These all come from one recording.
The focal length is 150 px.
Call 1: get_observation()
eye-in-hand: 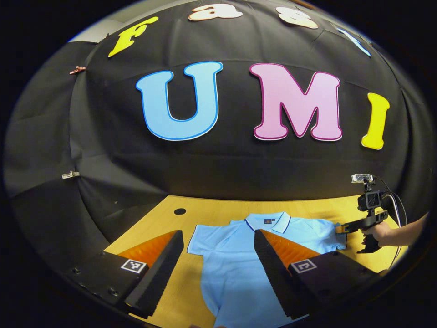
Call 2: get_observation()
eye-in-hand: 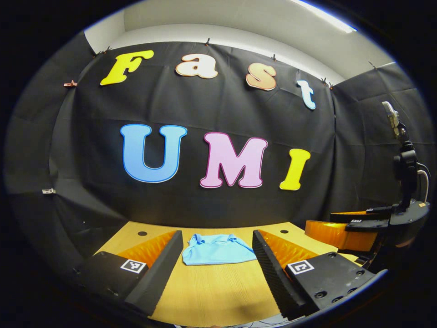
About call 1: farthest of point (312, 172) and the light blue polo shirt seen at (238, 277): Point (312, 172).
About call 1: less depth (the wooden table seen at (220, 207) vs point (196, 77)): Point (196, 77).
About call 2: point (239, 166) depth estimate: 73.4 centimetres.
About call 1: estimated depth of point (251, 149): 47.5 centimetres.
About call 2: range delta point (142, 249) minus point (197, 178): -61.6 centimetres.
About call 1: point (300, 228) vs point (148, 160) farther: Point (148, 160).
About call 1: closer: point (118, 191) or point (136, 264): Point (136, 264).
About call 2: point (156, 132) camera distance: 64.6 centimetres.
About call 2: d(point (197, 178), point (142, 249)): 61.7 centimetres.
